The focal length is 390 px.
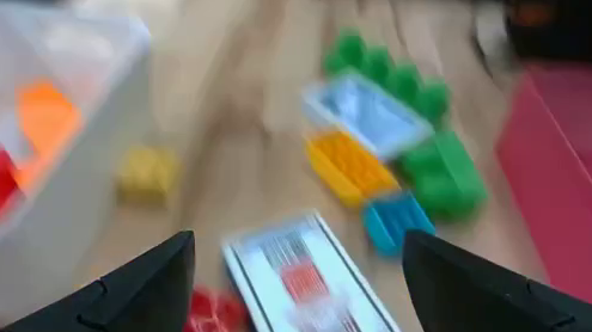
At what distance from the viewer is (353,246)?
257 mm

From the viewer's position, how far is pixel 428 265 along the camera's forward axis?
9.3 cm

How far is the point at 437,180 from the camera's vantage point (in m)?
0.27

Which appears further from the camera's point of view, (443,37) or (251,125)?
(443,37)

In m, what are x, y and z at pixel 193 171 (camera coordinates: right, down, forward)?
(-0.077, 0.004, 0.285)

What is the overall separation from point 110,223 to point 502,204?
0.28 metres

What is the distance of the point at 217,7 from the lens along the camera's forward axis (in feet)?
1.52

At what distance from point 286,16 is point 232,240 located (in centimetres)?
32.9

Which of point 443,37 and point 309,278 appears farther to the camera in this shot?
point 443,37

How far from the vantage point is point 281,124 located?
1.086 feet

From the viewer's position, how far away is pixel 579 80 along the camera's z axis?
1.014ft

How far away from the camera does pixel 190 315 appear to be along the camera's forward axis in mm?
192

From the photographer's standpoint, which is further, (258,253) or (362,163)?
(362,163)

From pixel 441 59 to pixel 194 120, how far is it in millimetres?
277

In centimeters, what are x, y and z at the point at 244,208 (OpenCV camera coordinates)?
(-3.6, 3.0, 26.7)

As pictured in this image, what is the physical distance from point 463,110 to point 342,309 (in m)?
0.25

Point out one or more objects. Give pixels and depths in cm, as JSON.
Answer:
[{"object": "white card", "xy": [311, 294], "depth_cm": 20.9}]

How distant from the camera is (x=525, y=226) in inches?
11.22
